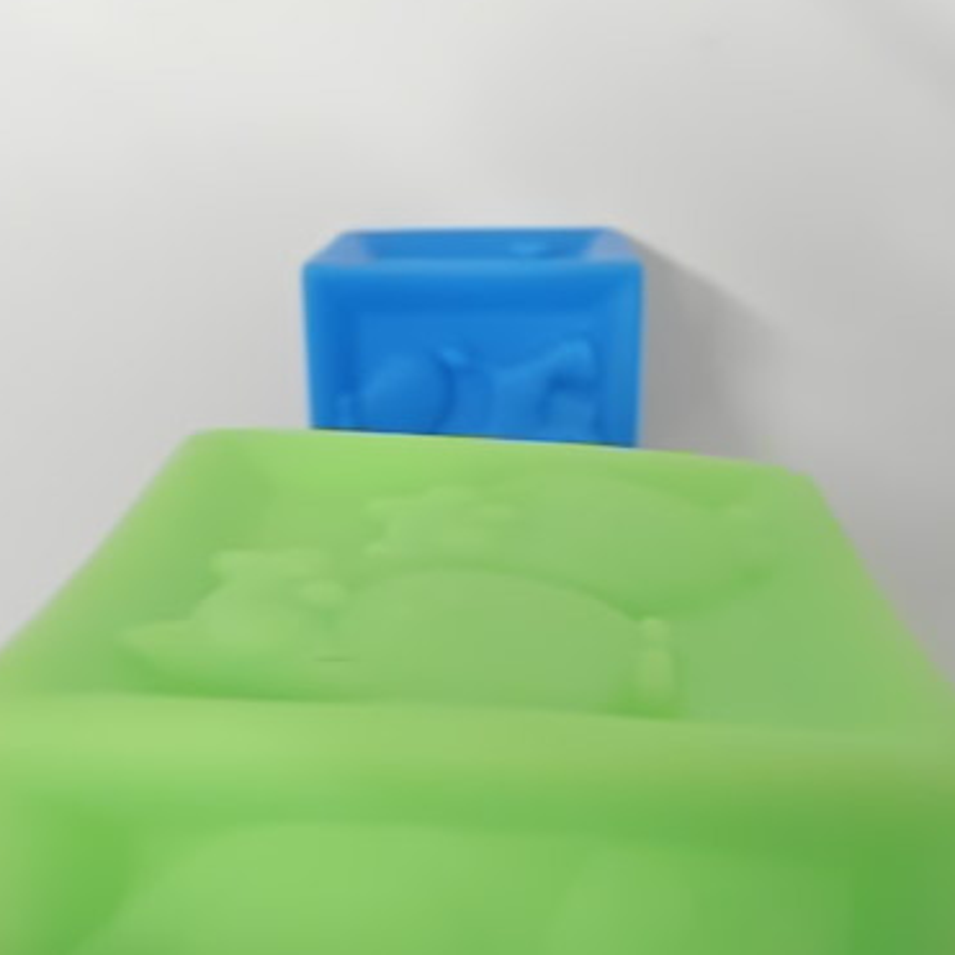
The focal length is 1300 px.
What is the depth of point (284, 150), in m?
0.250
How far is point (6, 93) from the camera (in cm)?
24.7
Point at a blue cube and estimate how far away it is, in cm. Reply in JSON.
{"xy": [480, 333], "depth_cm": 21.2}
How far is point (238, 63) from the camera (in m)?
0.246
